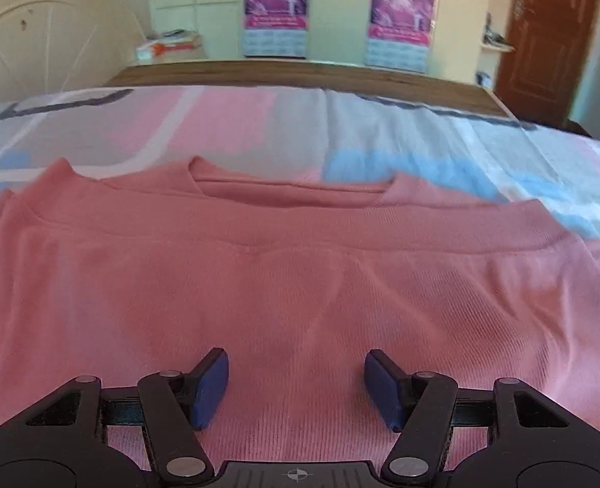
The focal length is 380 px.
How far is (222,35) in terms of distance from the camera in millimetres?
2088

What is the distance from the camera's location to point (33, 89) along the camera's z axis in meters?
1.092

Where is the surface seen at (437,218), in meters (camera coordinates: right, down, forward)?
(0.097, -0.018, 0.255)

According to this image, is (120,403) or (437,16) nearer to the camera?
(120,403)

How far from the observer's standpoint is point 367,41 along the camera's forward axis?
2070 mm

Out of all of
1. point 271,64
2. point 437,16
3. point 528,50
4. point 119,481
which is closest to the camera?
point 119,481

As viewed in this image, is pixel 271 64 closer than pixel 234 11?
Yes

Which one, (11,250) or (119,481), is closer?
(119,481)

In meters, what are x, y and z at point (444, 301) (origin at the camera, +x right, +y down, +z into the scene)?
(0.078, 0.030, 0.193)

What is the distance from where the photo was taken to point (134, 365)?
163mm

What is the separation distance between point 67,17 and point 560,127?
11.736ft

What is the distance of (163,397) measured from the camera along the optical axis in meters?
0.079

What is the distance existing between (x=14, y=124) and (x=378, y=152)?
1.624 ft

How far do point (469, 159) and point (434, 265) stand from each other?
177mm

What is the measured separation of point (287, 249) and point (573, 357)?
0.609ft

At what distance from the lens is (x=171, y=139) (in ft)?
1.159

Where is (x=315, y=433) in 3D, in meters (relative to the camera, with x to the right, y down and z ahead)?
(0.007, 0.077, 0.141)

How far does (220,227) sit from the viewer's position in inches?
9.56

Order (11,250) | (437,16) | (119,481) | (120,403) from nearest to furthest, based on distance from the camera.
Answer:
1. (119,481)
2. (120,403)
3. (11,250)
4. (437,16)

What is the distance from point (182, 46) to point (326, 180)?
7.034 feet

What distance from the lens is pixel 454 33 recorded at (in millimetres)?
1972

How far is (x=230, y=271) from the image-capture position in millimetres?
212

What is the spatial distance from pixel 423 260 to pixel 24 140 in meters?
0.470
